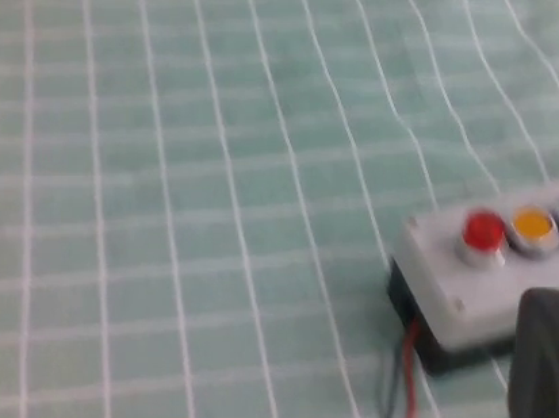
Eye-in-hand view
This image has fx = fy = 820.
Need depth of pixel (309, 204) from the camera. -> 58.6 centimetres, roughly.
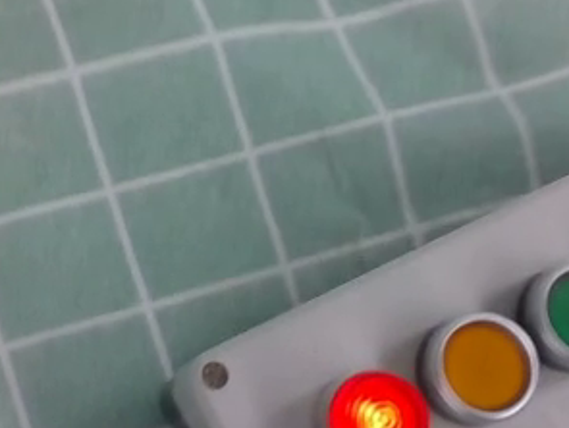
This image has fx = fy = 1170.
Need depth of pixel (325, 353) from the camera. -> 30.5 centimetres, roughly.
